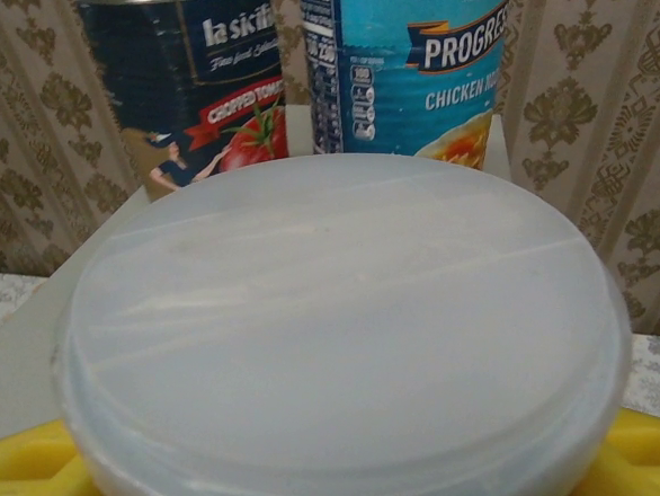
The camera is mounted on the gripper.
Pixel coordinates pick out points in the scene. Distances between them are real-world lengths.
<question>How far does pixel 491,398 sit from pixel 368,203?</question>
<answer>3.5 cm</answer>
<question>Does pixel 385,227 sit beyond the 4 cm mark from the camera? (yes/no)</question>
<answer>Yes</answer>
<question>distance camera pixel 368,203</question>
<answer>7.1 cm</answer>
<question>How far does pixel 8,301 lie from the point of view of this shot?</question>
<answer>69.7 cm</answer>
